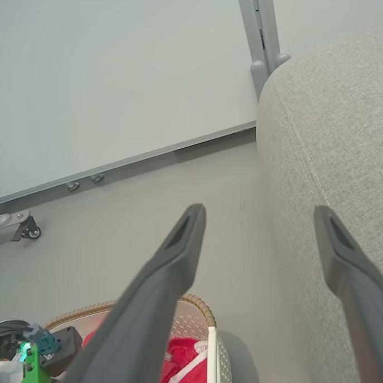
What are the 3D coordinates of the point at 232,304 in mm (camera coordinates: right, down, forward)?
(75, 209, 500)

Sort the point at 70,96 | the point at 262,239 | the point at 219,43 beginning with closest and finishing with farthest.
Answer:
the point at 262,239, the point at 219,43, the point at 70,96

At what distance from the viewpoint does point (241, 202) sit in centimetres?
66.6

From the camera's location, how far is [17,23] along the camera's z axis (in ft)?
2.11

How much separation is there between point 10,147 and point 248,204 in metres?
0.67

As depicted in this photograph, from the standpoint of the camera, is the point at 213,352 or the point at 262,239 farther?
the point at 262,239

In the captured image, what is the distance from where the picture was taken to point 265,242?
56.0 cm

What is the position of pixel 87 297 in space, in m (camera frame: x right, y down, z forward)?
(-0.223, 0.233, 0.654)

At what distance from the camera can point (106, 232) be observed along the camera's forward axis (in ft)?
2.58

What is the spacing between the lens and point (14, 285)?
778 millimetres

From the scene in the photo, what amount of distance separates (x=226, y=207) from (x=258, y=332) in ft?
1.00

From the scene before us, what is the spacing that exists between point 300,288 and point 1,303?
79.4 cm

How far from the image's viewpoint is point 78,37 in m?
0.66

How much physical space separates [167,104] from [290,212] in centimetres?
59.7

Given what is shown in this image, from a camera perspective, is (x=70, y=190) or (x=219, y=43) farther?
(x=70, y=190)

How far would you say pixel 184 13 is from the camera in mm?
611

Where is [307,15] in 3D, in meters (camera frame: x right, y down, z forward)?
(0.265, -0.409, 0.586)

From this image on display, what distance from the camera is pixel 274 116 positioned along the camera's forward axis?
1.024ft

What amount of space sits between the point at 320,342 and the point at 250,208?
1.583ft

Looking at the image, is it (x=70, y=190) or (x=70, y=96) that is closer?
(x=70, y=96)

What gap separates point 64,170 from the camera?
90.3 centimetres

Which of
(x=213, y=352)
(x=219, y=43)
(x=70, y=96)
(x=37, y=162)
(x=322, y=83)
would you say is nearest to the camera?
(x=322, y=83)

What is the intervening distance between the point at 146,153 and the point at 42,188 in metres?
0.35
